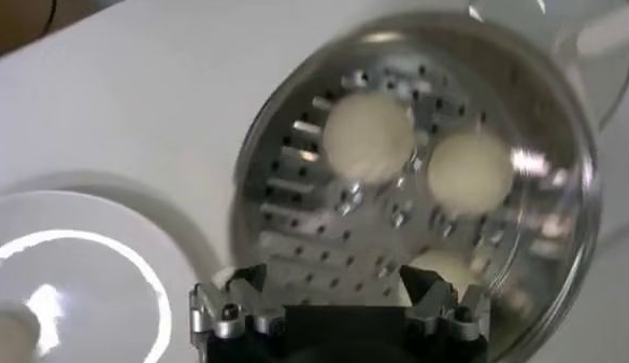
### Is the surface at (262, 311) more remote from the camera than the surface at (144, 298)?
No.

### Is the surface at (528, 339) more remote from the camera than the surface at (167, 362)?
No.

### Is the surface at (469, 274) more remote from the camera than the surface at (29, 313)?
No.

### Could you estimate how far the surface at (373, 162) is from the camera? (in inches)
12 inches.

